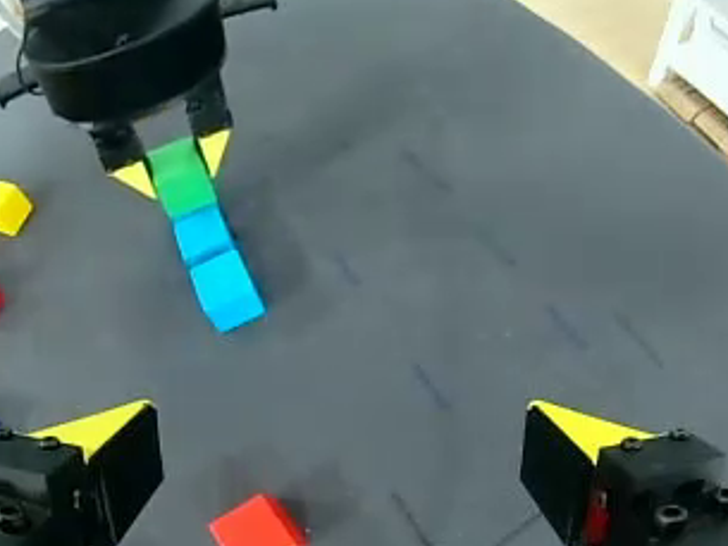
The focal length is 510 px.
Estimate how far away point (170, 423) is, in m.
0.252
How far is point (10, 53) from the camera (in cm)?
51.2
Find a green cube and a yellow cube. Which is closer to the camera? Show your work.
Green cube: pixel (182, 180), depth ≈ 26.9 cm
Yellow cube: pixel (5, 203), depth ≈ 32.5 cm
Compare the depths: 26.9 < 32.5
Closer: green cube
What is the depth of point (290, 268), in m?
0.303
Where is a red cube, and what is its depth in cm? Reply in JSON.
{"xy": [256, 535], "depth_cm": 19.0}
